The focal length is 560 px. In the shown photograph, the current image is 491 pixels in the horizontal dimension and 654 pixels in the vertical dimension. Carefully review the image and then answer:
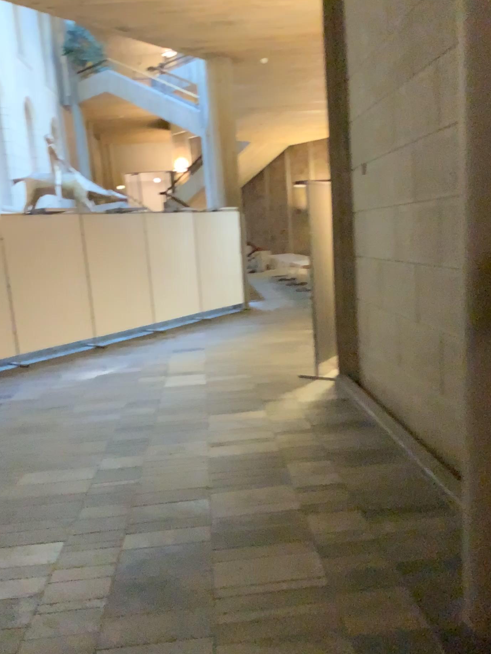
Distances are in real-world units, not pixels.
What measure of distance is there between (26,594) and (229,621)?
943 millimetres

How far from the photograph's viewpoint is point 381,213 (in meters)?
4.31

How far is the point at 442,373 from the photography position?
3.41 meters

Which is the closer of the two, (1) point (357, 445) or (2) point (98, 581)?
(2) point (98, 581)

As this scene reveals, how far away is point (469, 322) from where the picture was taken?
6.23ft

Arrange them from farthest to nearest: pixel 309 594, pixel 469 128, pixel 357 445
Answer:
pixel 357 445
pixel 309 594
pixel 469 128

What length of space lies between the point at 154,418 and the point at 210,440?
0.75 metres

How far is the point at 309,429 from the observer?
425cm

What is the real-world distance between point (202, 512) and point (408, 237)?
2.22 m

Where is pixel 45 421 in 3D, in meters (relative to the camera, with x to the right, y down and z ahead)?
(-1.72, 0.81, 4.84)

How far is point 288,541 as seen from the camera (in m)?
2.77

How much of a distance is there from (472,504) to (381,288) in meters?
2.68

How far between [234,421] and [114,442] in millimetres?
948

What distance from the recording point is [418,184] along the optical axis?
11.6 ft

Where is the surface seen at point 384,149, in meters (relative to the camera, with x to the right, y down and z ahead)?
(1.02, -1.30, 4.12)

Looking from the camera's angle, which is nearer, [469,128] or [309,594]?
[469,128]

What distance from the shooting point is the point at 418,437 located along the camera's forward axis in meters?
3.86

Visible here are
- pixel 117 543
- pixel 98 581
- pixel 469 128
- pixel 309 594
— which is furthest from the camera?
pixel 117 543

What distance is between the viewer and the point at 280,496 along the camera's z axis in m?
3.24

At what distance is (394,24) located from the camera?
146 inches

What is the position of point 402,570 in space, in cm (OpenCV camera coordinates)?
(69, 106, 246)

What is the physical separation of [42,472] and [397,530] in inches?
92.4
